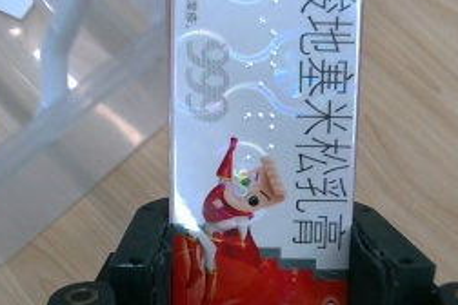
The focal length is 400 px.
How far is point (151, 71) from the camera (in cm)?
26.3
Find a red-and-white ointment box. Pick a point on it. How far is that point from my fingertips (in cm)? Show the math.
Where the fingertips would meet: at (248, 233), depth ≈ 11.2 cm
Red-and-white ointment box: at (264, 51), depth ≈ 8.7 cm
Ahead = object depth - fingertip depth = 8.7 - 11.2 = -2.5 cm
Right of the fingertips ≈ 0.2 cm
Down from the fingertips ≈ -4.2 cm
Distance = √(ahead² + right² + down²) = √((-2.5)² + 0.2² + (-4.2)²) = 4.9 cm
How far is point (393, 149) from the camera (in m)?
0.269
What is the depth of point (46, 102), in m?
0.251
